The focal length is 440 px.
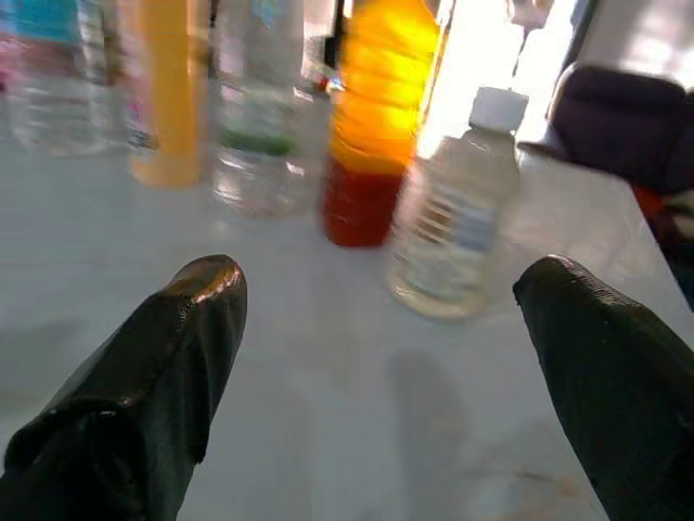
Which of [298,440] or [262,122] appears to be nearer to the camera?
[298,440]

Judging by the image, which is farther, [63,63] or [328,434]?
[63,63]

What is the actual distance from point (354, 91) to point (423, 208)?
0.091 meters

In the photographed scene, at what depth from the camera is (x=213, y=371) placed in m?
0.081

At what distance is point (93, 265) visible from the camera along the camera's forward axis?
0.246 meters

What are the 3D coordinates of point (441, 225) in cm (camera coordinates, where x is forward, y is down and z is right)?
(24.3, -1.6, 5.3)

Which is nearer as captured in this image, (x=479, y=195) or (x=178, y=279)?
(x=178, y=279)

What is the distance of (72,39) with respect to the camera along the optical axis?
0.352m

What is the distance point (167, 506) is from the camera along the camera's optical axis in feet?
0.216

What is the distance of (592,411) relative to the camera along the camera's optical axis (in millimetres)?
75

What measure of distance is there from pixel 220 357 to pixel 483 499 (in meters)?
0.134

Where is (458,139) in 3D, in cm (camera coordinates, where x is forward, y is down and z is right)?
(22.9, -6.0, 5.8)

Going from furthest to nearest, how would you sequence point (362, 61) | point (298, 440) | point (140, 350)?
point (362, 61) → point (298, 440) → point (140, 350)

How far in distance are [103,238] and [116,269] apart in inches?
1.50

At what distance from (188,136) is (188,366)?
32.5 cm

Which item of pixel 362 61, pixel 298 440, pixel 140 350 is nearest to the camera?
pixel 140 350

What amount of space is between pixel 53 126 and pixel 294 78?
228 mm

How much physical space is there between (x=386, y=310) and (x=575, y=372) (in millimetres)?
177

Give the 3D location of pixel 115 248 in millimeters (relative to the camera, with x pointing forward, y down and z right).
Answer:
(265, -4, -138)

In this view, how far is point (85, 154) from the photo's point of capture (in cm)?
36.7

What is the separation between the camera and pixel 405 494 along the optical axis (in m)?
0.163

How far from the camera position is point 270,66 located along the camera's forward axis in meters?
0.291

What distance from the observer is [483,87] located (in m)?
0.221
